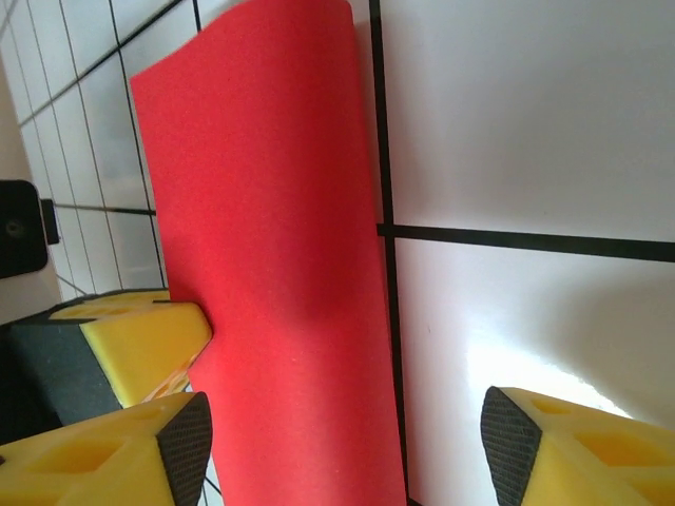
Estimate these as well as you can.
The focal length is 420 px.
The photo places the point at <110, 70> at a depth of 26.7 cm.
Of the point at <51, 66> and the point at <592, 158>, the more distant from the viewpoint is the point at <51, 66>.
Of the point at <510, 447> and the point at <74, 41>, nearest the camera position is the point at <510, 447>.
Measured in 3D, the distance from the point at <74, 41> to the point at <592, 158> is 35.9 cm.
From the lens, the point at <74, 385> is about 14.6 cm away.
